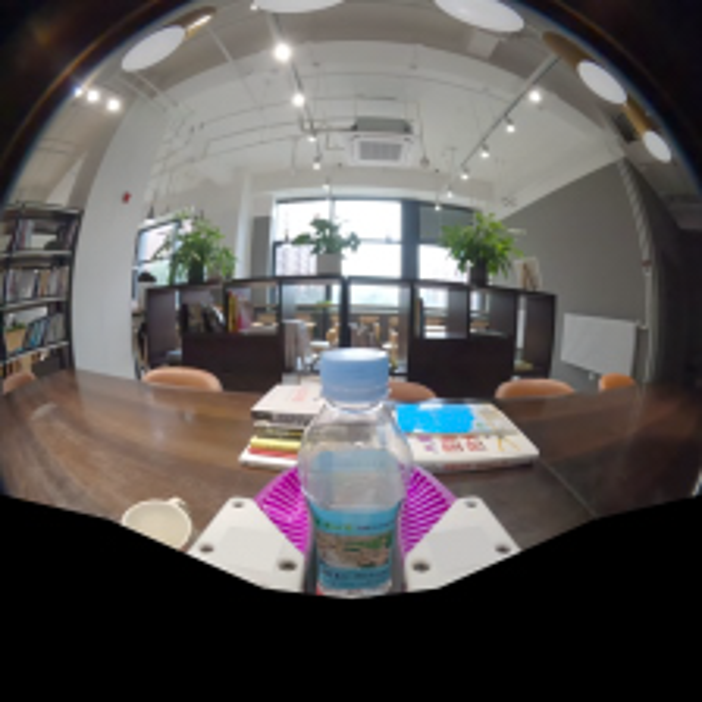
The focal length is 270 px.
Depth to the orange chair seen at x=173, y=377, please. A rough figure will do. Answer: 0.89 meters.
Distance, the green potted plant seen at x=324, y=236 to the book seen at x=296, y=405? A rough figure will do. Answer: 1.47 meters.
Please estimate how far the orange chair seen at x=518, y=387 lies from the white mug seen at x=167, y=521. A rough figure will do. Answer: 1.03 meters.
